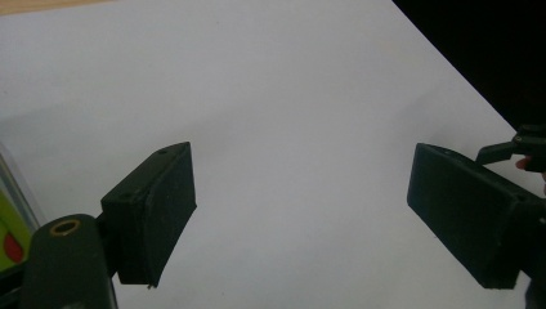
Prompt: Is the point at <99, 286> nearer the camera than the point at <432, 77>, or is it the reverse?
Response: point at <99, 286>

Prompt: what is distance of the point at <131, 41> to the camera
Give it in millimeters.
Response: 252

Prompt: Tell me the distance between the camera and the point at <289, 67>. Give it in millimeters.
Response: 320

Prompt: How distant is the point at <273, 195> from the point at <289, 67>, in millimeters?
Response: 157

